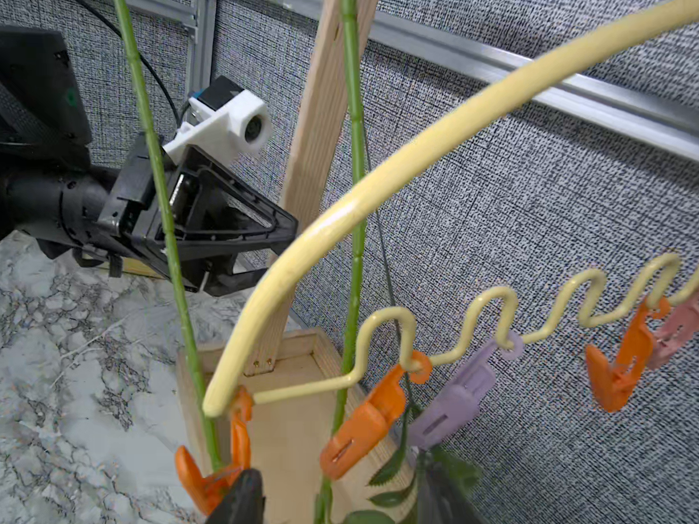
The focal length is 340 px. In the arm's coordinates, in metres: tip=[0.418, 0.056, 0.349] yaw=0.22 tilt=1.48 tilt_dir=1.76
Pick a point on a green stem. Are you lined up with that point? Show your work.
Green stem: at (166, 214)
Going straight down, the gripper lands: below the picture
Error right in the picture ≈ -0.101 m
Error up in the picture ≈ 0.128 m
Picture right, in the arm's axes = (cos(yaw), sin(yaw)) = (cos(0.22), sin(0.22)) = (0.976, 0.218)
Picture up, in the arm's axes = (-sin(yaw), cos(yaw)) = (-0.218, 0.976)
Move = error right × picture right + error up × picture up = -0.101 × (0.976, 0.218) + 0.128 × (-0.218, 0.976) = (-0.126, 0.103) m
Target = tip + move = (0.418, 0.056) + (-0.126, 0.103) = (0.292, 0.159) m
Length of the move = √((-0.126)² + 0.103²) = 0.163 m
Lined up (within 0.02 m)? 0.163 ≥ 0.02, so no
